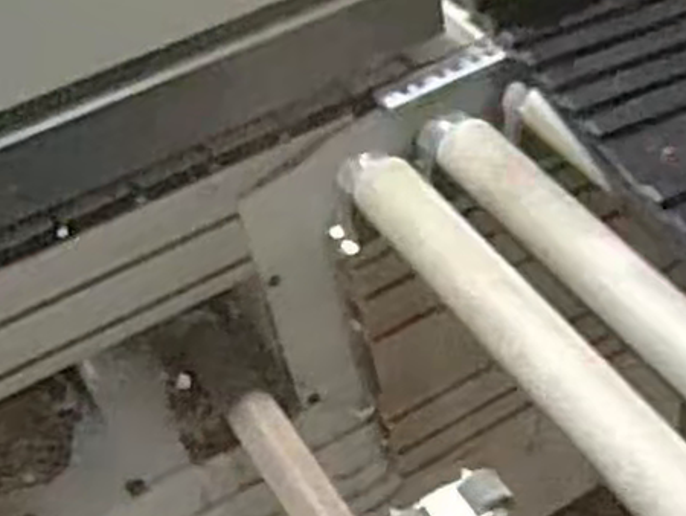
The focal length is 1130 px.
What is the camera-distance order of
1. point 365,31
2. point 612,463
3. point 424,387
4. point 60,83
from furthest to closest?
point 424,387 → point 365,31 → point 60,83 → point 612,463

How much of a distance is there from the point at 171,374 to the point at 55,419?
0.121m

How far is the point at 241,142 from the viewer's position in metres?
0.959

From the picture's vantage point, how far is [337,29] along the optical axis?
37.02 inches

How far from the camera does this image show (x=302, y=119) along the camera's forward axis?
3.174 feet

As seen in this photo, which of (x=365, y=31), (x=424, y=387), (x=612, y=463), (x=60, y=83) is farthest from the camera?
(x=424, y=387)

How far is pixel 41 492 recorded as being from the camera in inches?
44.01

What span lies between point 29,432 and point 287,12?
1.711 feet

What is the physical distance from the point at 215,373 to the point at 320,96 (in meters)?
0.337

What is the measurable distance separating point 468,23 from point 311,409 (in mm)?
407

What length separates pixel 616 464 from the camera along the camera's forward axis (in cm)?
66.1

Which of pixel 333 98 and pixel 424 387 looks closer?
pixel 333 98

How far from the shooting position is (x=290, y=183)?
990 millimetres

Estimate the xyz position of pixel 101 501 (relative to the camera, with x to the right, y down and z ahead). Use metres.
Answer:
(-0.227, 0.232, 1.101)

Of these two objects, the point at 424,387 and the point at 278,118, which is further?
the point at 424,387

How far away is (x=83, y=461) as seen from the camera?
3.739ft

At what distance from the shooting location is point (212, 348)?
3.806 feet

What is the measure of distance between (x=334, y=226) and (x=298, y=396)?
8.40 inches

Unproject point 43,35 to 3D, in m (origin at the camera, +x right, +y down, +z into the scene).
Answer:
(-0.205, -0.153, 0.832)

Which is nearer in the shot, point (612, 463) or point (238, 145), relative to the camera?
point (612, 463)

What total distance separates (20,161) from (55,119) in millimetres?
40

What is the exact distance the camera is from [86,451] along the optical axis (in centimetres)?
114.7

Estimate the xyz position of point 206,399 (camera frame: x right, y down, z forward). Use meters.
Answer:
(-0.135, 0.142, 1.155)
